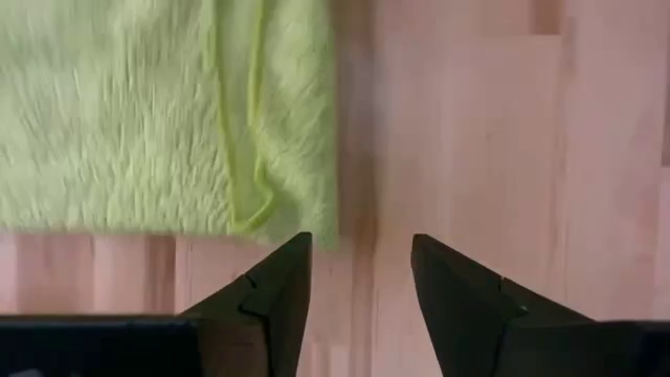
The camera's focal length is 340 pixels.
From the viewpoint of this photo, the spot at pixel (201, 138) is 15.5 cm away.
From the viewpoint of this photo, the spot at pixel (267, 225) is 15.2 cm away.
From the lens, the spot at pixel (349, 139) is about 15.1 cm away.
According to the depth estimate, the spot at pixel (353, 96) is 15.0 cm from the camera.
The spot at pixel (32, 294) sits 16.6 cm from the camera.
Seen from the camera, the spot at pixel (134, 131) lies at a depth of 15.7 cm.
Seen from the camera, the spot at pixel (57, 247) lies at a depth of 16.3 cm.
